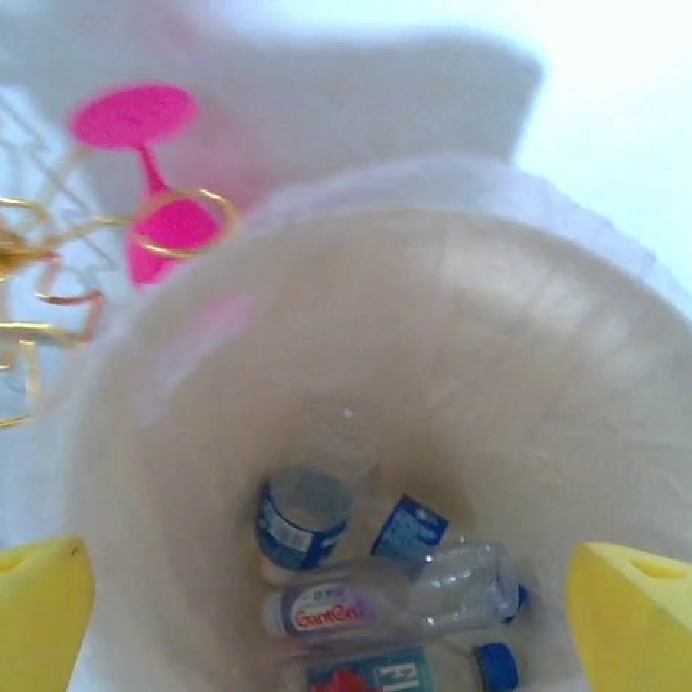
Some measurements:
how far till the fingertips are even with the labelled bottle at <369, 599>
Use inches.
8.3 in
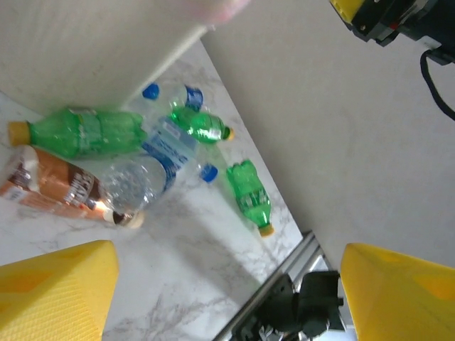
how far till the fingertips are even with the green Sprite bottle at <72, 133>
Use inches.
9.4 in
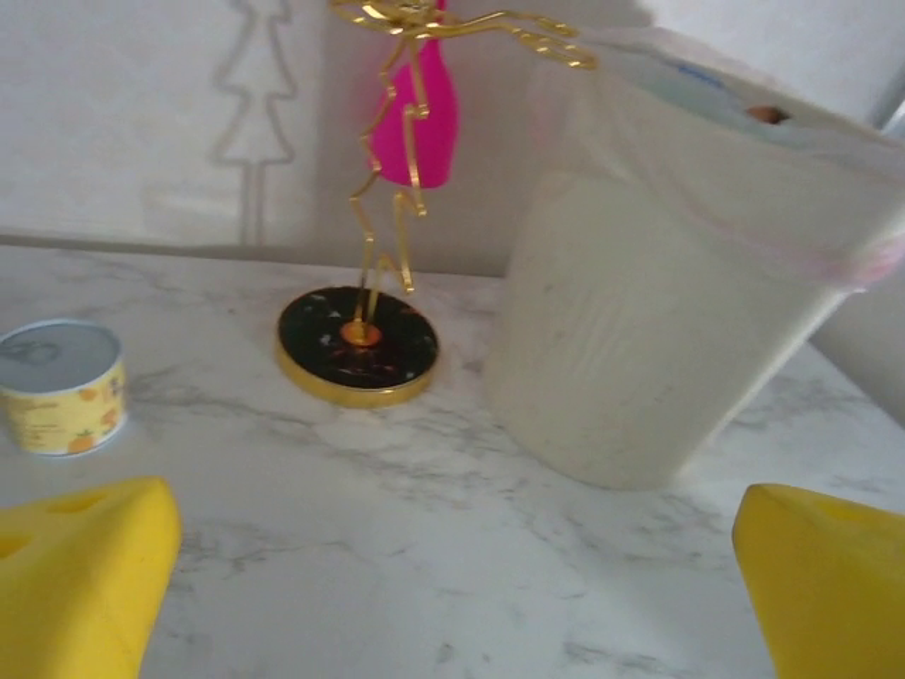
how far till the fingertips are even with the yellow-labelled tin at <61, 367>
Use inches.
9.0 in
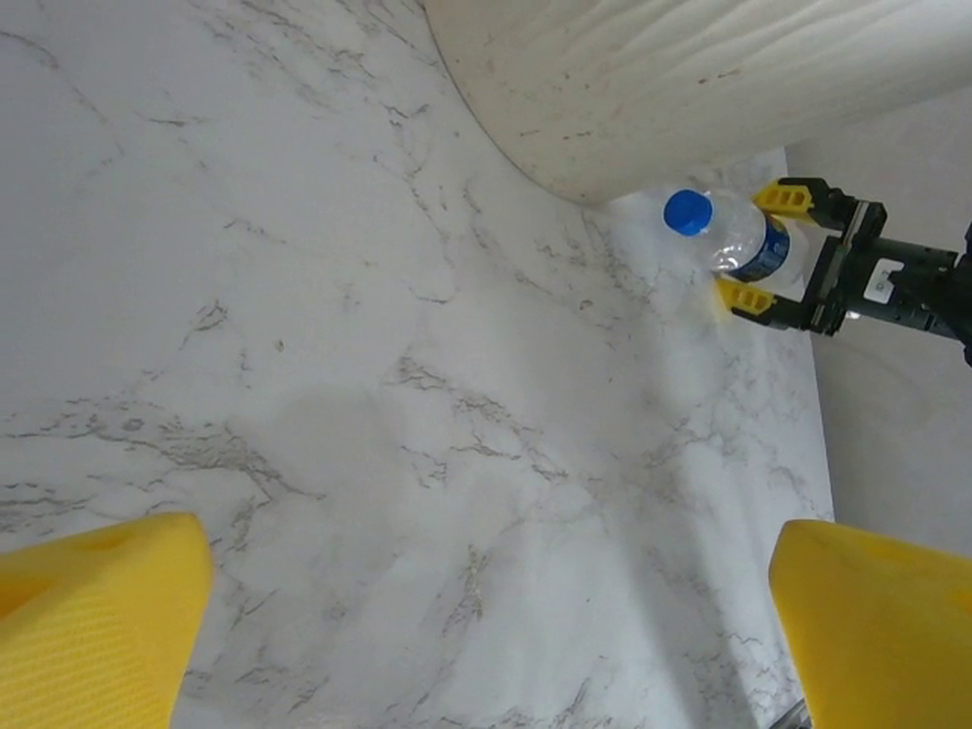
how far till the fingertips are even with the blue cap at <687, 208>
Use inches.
14.1 in
